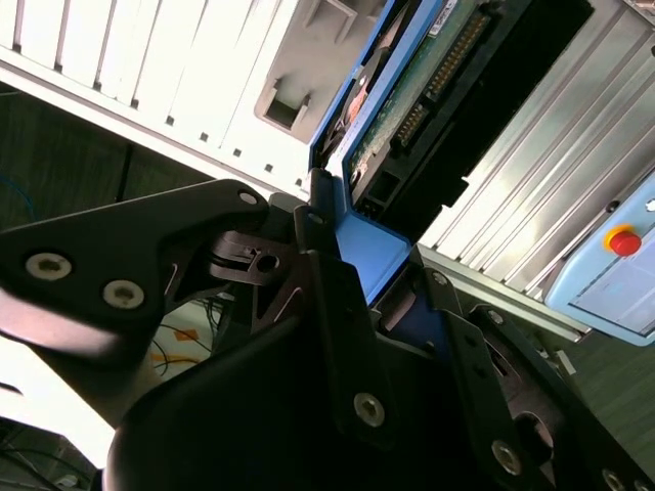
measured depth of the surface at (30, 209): 1.420 metres
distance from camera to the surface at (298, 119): 0.406 metres
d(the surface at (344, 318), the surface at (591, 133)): 0.495 metres
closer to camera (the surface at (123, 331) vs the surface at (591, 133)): The surface at (123, 331)
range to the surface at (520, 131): 0.454 metres
